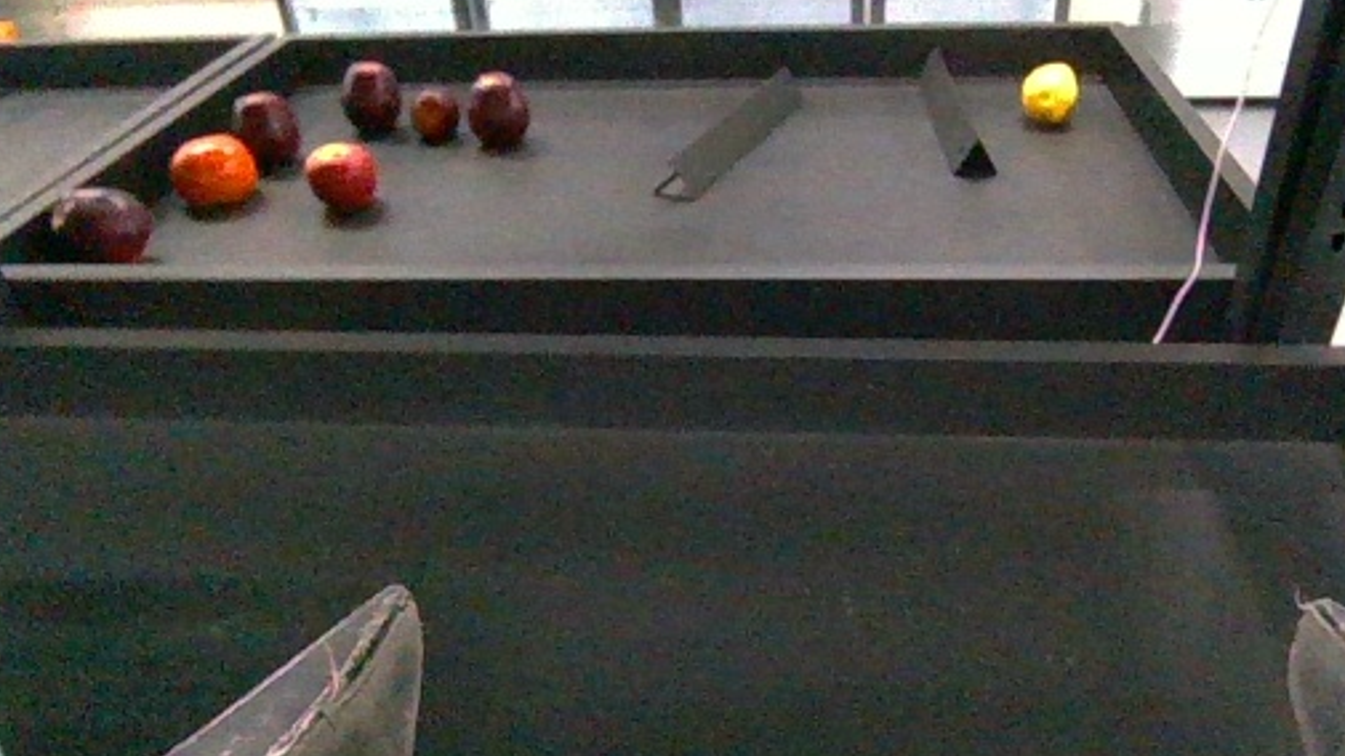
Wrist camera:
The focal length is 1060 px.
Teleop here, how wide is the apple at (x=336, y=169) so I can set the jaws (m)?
0.073 m
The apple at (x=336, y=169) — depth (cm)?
115.3 cm
